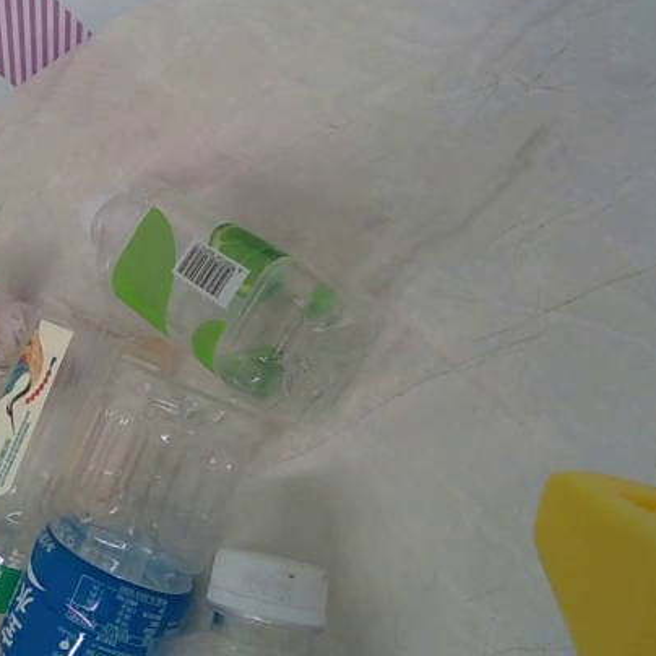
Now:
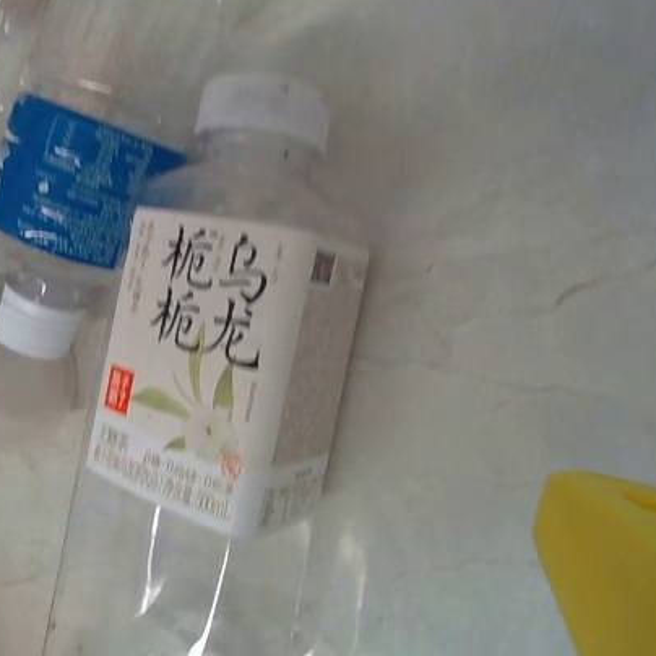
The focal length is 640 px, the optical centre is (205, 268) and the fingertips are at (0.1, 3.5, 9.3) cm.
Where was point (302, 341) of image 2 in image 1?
out of view
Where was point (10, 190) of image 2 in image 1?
[30, 639]
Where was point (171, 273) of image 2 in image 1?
out of view
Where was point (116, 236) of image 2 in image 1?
out of view
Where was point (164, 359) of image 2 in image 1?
out of view
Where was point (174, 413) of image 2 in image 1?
out of view
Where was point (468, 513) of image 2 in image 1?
out of view
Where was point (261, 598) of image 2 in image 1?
out of view
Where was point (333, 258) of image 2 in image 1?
out of view
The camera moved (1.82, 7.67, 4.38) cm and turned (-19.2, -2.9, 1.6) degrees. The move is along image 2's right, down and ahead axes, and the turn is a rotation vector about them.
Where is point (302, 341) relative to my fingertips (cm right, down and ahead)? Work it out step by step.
Same point in image 1: out of view, so can't triangulate
Estimated depth ≈ 16.6 cm
Right of the camera = (x - centre x) × depth / focal length = (302 - 205) × 16.6 / 640 = 2.5 cm
Down from the camera = (y - centre y) × depth / focal length = (341 - 268) × 16.6 / 640 = 1.9 cm
From the fingertips = (right, down, depth) - fingertips = (2.5, 1.9, 16.6) - (0.1, 3.5, 9.3) = (2.4, -1.6, 7.3) cm
If I closed now, would that point be between the fingertips? no
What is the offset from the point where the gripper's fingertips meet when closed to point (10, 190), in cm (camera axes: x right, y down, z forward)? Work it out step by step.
Same point in image 1: (30, 639)
Lens distortion: small
With the camera's turn undone = (30, 639) rotated by (19.2, 2.9, -1.6) degrees = (89, 392)
Shift in y = 392 - 190 = 202 px
Pixels from centre = 392 - 268 = 124 px
Depth = (focal length × move down - pixels from centre × move ahead) / shift = (640 × 7.67 - 124 × 4.38) / 202 = (4908.8 - 543.12) / 202 = 4365.68 / 202 = 21.6 cm
Right of the camera = (x - centre x) × depth / focal length = (10 - 205) × 21.6 / 640 = -6.6 cm
Down from the camera = (y - centre y) × depth / focal length = (190 - 268) × 21.6 / 640 = -2.6 cm
From the fingertips = (right, down, depth) - fingertips = (-6.6, -2.6, 21.6) - (0.1, 3.5, 9.3) = (-6.7, -6.1, 12.3) cm
If I closed now, would that point be between the fingertips? no
